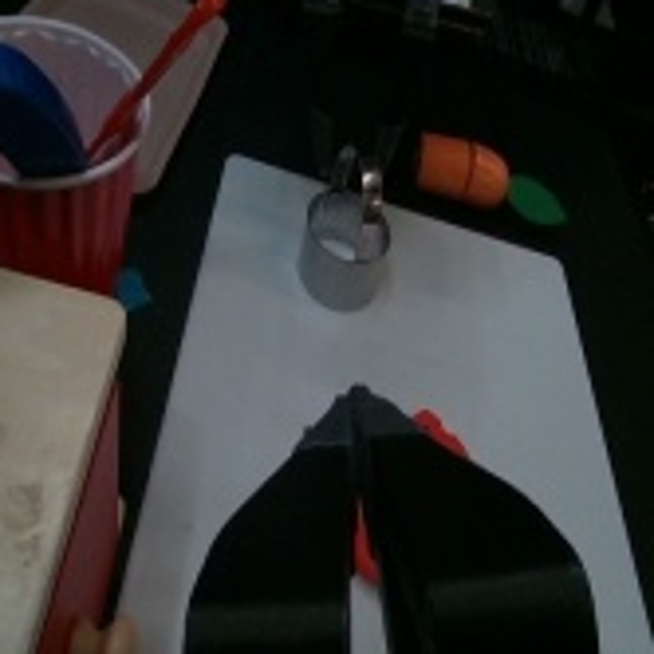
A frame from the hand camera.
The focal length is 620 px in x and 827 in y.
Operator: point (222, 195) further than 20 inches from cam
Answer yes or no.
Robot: no
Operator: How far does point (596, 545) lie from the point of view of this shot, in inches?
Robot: about 13.4 inches
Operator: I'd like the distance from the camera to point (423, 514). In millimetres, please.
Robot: about 89 millimetres
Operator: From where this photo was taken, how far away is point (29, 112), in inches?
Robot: about 8.3 inches
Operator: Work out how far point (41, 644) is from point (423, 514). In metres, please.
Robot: about 0.118 metres
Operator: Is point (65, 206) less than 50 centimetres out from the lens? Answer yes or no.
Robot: yes
